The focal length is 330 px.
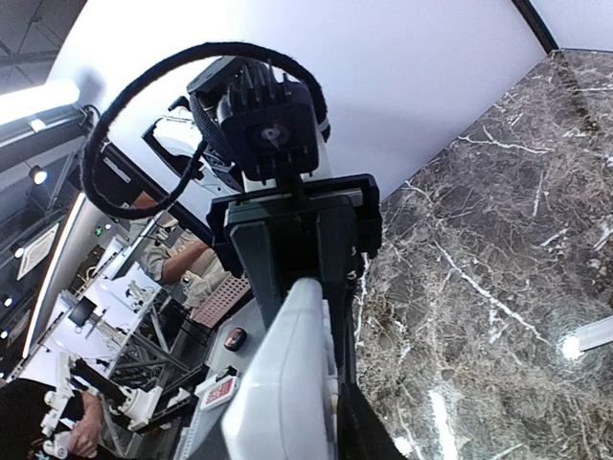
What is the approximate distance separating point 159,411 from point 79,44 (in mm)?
1068

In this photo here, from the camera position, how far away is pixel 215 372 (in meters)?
0.793

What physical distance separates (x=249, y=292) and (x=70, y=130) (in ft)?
2.373

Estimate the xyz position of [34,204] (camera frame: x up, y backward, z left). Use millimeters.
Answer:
(417, -4039, 4169)

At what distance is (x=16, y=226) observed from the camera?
3.755 metres

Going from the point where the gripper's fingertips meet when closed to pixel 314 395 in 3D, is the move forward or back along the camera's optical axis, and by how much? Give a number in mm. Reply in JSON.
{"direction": "back", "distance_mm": 28}

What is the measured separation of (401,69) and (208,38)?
1.448 feet

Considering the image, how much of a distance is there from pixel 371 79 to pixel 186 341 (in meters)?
3.407

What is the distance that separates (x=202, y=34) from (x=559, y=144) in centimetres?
73.6

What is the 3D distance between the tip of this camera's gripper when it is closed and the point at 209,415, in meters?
0.685

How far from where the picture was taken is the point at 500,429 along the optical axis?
0.722 ft

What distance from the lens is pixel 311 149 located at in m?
0.143

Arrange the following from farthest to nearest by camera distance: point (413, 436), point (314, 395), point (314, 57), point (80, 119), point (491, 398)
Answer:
point (80, 119)
point (314, 57)
point (413, 436)
point (491, 398)
point (314, 395)

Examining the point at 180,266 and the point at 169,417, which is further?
the point at 180,266

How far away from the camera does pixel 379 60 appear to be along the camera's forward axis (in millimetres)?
645

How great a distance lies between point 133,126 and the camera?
2.468 ft

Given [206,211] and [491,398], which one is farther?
[206,211]

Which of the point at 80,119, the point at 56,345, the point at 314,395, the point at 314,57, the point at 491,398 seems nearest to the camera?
the point at 314,395

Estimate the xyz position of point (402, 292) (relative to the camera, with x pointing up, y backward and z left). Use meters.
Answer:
(-0.094, -0.476, -0.160)

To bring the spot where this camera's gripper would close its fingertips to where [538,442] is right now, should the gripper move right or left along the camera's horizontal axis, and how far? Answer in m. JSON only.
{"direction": "right", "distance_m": 0.201}

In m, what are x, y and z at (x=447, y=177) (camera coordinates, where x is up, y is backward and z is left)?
(0.104, -0.591, -0.294)

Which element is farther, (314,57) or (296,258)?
(314,57)

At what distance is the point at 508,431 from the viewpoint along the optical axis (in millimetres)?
212

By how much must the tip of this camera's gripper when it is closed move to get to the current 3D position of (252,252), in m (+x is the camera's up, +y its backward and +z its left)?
(0.041, -0.072, 0.023)

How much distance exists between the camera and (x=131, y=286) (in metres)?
3.440

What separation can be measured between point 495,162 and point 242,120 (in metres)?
0.525

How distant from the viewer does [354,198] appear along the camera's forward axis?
0.612 feet
